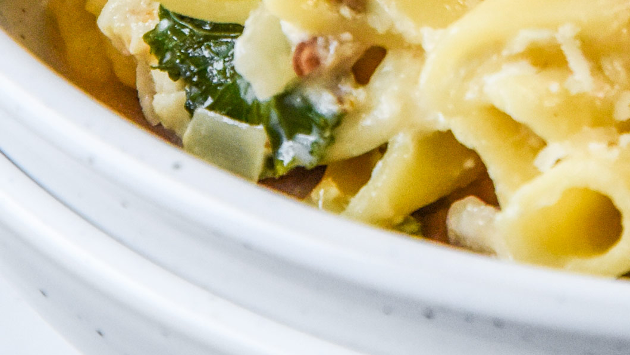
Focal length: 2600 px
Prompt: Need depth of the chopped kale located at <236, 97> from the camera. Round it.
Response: About 0.24 m.

